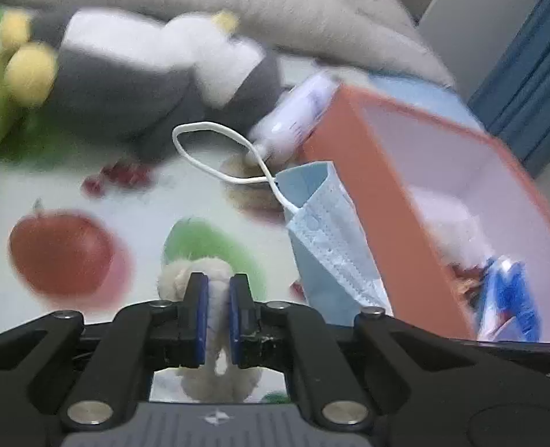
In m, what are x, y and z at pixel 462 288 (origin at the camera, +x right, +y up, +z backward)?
(0.224, -0.079, -0.479)

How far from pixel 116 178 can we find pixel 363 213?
0.233 m

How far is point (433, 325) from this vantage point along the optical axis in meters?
0.299

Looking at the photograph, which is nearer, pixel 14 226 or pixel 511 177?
pixel 14 226

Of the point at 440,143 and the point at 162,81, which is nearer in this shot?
the point at 162,81

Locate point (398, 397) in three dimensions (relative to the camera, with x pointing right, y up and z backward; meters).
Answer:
(0.023, -0.032, -0.073)

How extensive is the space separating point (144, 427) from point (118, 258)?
0.293 m

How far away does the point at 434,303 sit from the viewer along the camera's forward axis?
30.3 cm

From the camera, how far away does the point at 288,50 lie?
747 millimetres

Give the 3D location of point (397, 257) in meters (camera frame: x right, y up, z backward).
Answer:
(0.101, -0.029, -0.347)

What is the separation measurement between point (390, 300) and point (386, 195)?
0.299 feet

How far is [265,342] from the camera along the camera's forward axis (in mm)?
102

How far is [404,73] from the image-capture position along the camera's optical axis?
36.57 inches

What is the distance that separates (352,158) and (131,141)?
0.724ft

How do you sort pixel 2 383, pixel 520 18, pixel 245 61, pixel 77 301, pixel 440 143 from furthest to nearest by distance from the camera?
1. pixel 520 18
2. pixel 440 143
3. pixel 245 61
4. pixel 77 301
5. pixel 2 383

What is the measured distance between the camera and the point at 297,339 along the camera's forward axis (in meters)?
0.092

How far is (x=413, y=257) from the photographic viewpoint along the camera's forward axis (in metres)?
0.331

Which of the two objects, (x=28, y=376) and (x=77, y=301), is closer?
(x=28, y=376)

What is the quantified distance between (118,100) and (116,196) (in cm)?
8.8

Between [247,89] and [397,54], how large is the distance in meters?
0.607

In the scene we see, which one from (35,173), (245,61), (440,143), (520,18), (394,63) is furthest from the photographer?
(520,18)

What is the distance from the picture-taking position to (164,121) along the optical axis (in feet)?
1.298

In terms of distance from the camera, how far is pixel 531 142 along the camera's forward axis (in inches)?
83.86
